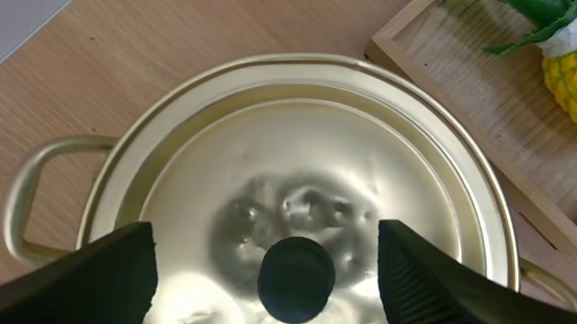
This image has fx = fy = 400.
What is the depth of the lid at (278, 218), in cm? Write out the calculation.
Real size ≈ 16.6 cm
Endpoints: (85, 218), (508, 218)
Size in the image = 508 - 85 = 423 px
Depth = focal length · real size / size in the image = 400 · 16.6 / 423 = 15.7 cm
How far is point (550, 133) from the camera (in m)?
0.224
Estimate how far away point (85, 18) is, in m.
0.239
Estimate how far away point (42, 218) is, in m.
0.228
